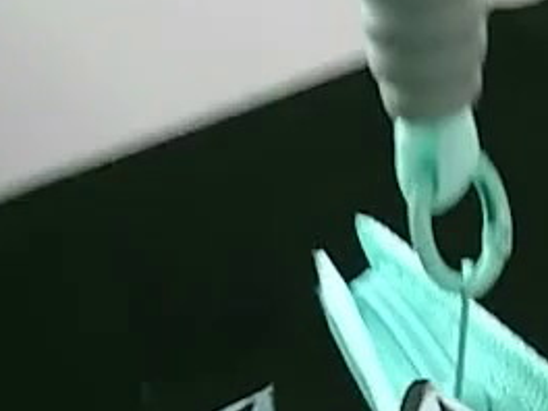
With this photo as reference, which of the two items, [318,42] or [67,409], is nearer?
[67,409]

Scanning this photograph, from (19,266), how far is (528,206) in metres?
0.26

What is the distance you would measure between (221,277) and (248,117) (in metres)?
0.13

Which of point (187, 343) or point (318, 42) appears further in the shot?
point (318, 42)

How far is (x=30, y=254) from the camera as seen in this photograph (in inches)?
19.95

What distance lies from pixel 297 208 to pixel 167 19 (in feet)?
0.52

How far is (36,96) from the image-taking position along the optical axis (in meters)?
0.58

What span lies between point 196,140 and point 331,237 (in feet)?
0.39

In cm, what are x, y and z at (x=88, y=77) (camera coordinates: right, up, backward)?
(-11.1, 7.6, -58.3)

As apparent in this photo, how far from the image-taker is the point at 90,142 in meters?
0.61

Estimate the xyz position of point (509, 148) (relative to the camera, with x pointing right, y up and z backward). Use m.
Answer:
(0.122, 0.030, -0.486)

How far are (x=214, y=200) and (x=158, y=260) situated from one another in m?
0.05

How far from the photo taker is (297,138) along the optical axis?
1.786 feet

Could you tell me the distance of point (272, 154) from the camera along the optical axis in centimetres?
53.8

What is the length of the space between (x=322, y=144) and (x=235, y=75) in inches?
4.34

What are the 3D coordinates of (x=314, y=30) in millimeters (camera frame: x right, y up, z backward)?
(27, 114, -627)

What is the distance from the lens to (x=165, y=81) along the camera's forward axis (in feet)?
1.97

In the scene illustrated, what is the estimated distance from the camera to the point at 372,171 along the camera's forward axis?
519 millimetres

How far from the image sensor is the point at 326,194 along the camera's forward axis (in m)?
0.51

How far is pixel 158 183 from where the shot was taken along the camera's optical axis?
0.53 meters
